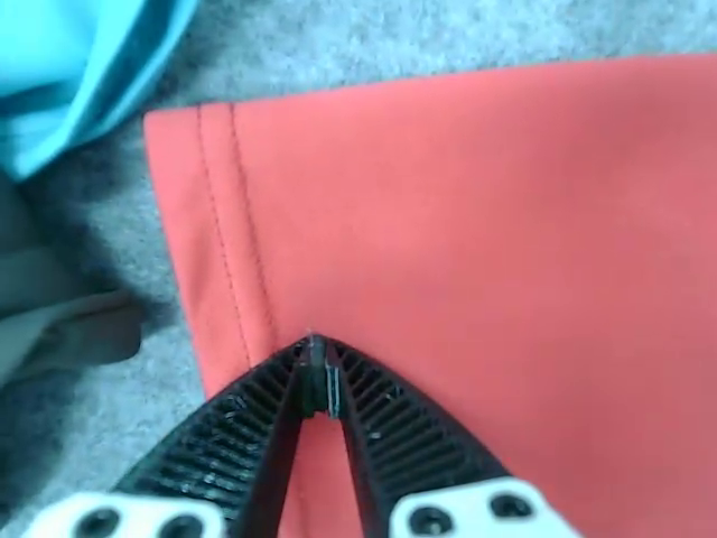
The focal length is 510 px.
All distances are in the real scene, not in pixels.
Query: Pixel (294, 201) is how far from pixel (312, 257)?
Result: Roughly 0.5 inches.
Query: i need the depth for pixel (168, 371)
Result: Roughly 4.9 inches.
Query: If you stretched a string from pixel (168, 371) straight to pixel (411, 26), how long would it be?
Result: Roughly 3.9 inches.
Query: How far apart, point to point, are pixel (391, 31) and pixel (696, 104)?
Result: Roughly 2.8 inches.
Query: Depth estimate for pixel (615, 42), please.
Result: Roughly 4.7 inches.
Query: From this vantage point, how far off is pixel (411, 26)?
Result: Roughly 4.6 inches.
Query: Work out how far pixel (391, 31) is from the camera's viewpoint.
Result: Roughly 4.6 inches.
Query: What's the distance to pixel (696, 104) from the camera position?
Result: Roughly 4.5 inches.
